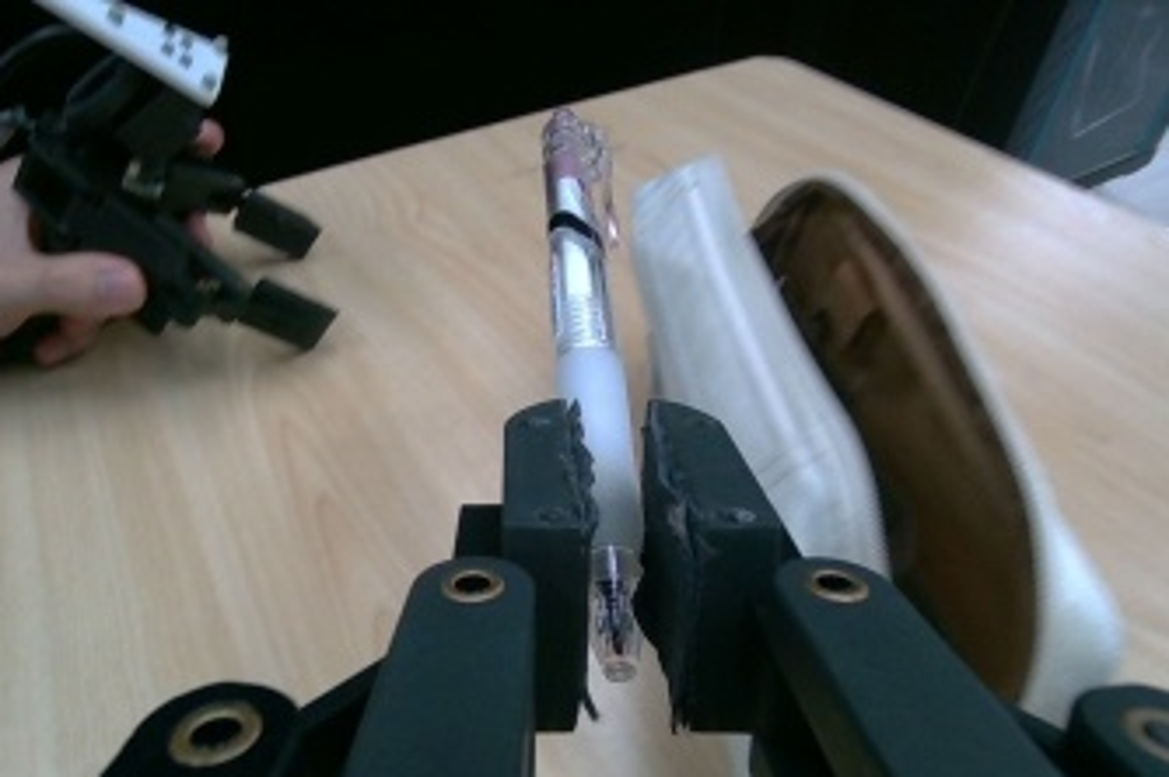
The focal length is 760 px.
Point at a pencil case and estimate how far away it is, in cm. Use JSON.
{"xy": [827, 327], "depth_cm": 25.5}
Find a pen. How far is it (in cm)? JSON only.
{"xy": [614, 498], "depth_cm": 9.4}
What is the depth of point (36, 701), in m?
0.24
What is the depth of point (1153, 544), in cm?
27.2
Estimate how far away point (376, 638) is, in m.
0.25
